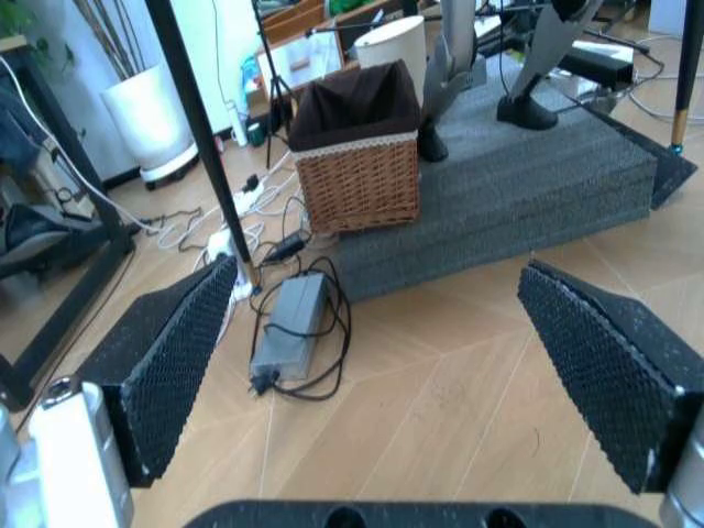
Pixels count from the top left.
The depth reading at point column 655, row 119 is 107 cm.
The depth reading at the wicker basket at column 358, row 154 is 86 cm.
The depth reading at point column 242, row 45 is 235 cm.
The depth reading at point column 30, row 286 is 173 cm.
